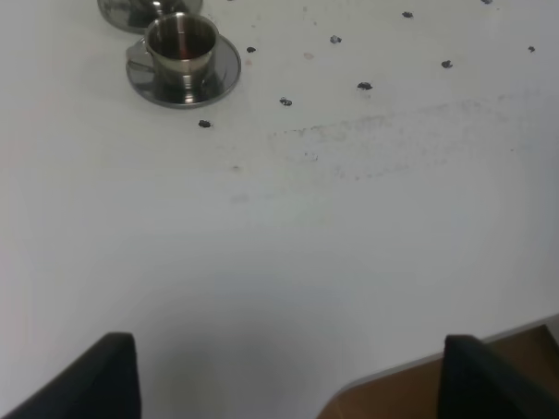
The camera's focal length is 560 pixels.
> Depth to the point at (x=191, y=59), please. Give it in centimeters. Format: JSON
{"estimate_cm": 42.7}
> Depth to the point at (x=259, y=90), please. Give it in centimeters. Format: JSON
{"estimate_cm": 46.9}
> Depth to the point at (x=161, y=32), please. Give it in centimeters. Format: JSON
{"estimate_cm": 45.5}
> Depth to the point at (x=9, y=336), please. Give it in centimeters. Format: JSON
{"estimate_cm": 34.4}
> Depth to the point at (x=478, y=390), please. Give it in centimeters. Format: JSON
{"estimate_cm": 10.1}
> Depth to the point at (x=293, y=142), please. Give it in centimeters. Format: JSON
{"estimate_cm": 44.1}
